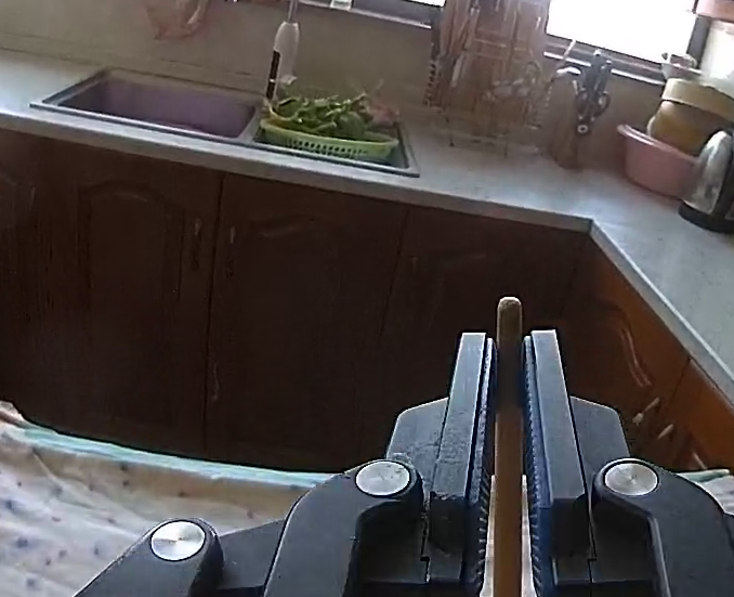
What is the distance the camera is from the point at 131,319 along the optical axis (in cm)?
132.5

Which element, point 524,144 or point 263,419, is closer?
point 263,419

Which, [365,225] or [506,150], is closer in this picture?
[365,225]

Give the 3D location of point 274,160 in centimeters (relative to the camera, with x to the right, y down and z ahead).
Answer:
(-17.2, -24.3, 119.1)

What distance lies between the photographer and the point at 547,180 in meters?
1.434

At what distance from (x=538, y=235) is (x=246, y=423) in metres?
0.742

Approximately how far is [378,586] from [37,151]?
50.81 inches

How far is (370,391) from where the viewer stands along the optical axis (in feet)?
4.653

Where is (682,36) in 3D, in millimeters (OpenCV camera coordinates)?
(947, -785, 1753)

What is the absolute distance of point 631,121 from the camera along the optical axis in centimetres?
160.7

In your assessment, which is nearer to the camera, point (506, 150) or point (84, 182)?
point (84, 182)

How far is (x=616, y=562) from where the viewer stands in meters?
0.069

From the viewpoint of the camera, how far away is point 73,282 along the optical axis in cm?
128.5

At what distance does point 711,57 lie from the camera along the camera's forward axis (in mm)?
1719

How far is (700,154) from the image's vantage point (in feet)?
4.339

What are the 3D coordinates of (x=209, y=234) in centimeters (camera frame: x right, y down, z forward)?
(-30.0, -11.2, 124.3)

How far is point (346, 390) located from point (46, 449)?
925 mm

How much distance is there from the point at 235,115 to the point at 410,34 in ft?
1.594

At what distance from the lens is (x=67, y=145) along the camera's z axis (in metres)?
1.152

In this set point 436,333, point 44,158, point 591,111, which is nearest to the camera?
point 44,158

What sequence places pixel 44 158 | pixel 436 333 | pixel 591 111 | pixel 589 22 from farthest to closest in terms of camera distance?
pixel 589 22 > pixel 591 111 > pixel 436 333 > pixel 44 158

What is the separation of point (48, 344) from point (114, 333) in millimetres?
172

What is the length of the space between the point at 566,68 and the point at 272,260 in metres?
0.813
